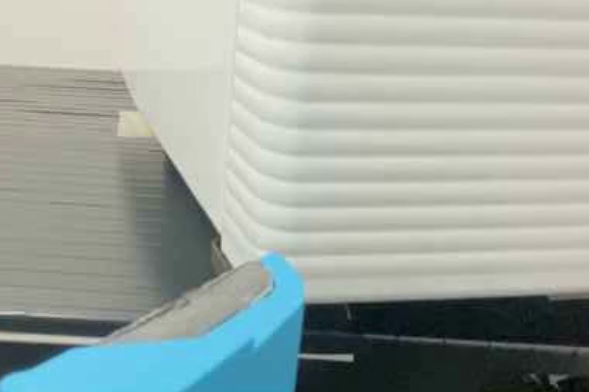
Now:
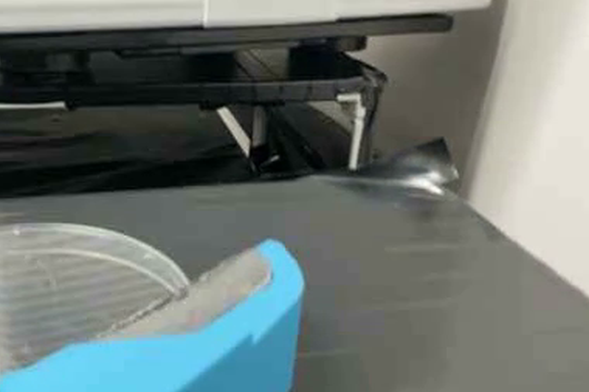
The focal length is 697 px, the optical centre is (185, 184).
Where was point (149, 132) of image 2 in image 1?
hidden
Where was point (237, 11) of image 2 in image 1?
out of view
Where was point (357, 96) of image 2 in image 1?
out of view
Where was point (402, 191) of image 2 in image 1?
out of view
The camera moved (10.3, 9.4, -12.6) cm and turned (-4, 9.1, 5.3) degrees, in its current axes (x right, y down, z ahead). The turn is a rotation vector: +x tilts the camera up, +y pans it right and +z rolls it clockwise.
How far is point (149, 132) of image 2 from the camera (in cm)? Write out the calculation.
Same point in image 1: hidden, so can't triangulate
Depth by eye ≈ 81.8 cm
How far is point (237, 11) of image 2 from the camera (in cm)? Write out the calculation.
Same point in image 1: out of view, so can't triangulate
Depth by eye ≈ 36.8 cm
